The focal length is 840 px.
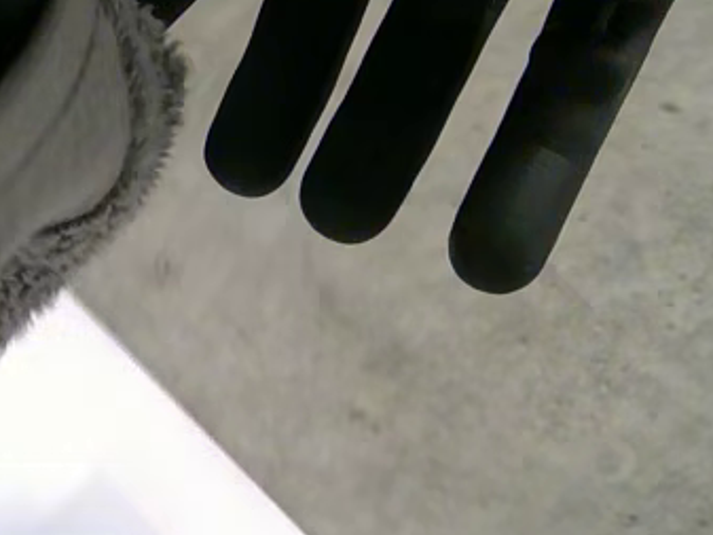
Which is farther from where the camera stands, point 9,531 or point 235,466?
point 235,466

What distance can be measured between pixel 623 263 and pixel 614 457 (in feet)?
0.512

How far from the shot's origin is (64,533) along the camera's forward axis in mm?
456

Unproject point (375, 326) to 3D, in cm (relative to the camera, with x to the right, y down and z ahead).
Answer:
(1.4, 4.8, 69.1)

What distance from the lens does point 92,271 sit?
2.302 ft

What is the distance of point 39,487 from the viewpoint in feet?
1.538

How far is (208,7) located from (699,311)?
0.450 meters

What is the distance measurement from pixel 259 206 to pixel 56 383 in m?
0.219

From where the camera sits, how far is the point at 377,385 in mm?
698

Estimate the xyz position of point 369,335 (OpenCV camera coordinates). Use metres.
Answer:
(0.008, 0.055, 0.692)

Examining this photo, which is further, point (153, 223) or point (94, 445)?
point (153, 223)

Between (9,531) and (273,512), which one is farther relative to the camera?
(273,512)

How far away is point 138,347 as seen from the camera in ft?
2.324

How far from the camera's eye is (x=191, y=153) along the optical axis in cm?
68.2

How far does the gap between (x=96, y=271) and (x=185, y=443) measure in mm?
167

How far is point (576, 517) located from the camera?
0.701 meters

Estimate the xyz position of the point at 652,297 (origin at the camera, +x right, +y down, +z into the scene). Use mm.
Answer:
(224, 23, 672)

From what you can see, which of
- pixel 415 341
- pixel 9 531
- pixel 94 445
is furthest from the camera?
pixel 415 341

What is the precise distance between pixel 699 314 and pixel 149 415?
43.1 cm

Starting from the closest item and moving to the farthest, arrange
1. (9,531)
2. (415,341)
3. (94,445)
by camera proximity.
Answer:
(9,531) → (94,445) → (415,341)

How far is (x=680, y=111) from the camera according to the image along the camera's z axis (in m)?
0.651

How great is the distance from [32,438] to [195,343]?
0.220 metres

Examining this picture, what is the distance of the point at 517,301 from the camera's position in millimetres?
680
